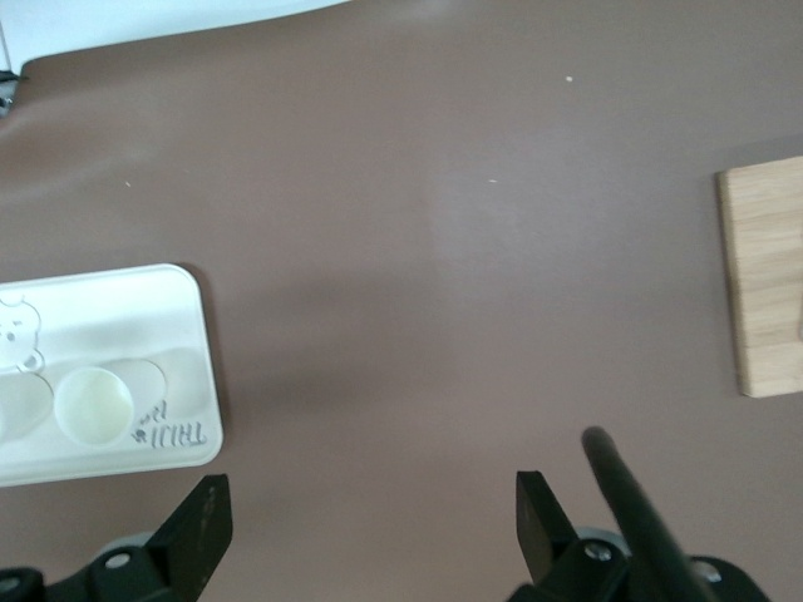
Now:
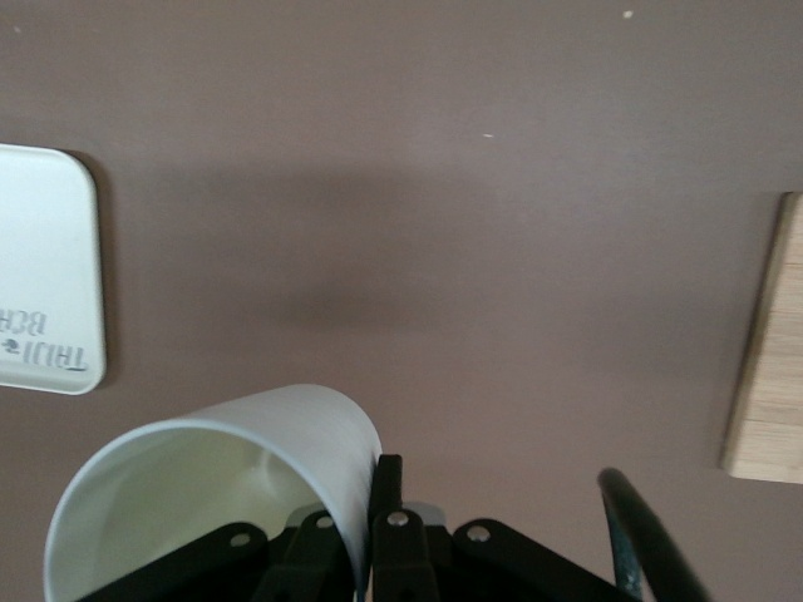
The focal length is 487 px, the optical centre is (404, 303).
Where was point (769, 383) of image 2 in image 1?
[754, 314]
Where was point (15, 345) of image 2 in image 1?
[143, 434]
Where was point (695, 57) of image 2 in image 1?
[624, 97]
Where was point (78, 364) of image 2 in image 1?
[198, 438]
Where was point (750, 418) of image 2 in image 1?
[749, 345]
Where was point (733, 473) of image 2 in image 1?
[752, 394]
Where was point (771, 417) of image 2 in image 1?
[765, 340]
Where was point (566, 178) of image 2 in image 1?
[558, 199]
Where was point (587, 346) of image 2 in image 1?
[609, 321]
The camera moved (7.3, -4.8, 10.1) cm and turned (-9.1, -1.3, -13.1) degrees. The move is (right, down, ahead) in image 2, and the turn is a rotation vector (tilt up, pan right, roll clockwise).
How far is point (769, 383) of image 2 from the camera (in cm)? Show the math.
In image 1: (754, 314)
Lens distortion: small
Corrected for the turn = (754, 314) rotated by (9.1, 1.3, 13.1) degrees = (767, 318)
Shift in y = 318 - 383 = -65 px
Pixels from centre = 318 - 303 = 15 px
Depth = (focal length · move down - pixels from centre · move ahead) / shift = (487 · (-4.8) - 15 · 10.1) / (-65) = (-2337.6 - 151.5) / (-65) = -2489.1 / (-65) = 38.3 cm
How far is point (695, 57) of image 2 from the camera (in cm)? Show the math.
In image 1: (624, 97)
Lens distortion: small
Corrected for the turn = (624, 97) rotated by (9.1, 1.3, 13.1) degrees = (709, 60)
Shift in x = 709 - 695 = 14 px
Pixels from centre = 709 - 404 = 305 px
Depth = (focal length · move right - pixels from centre · move ahead) / shift = (487 · 7.3 - 305 · 10.1) / 14 = (3555.1 - 3080.5) / 14 = 474.6 / 14 = 33.9 cm
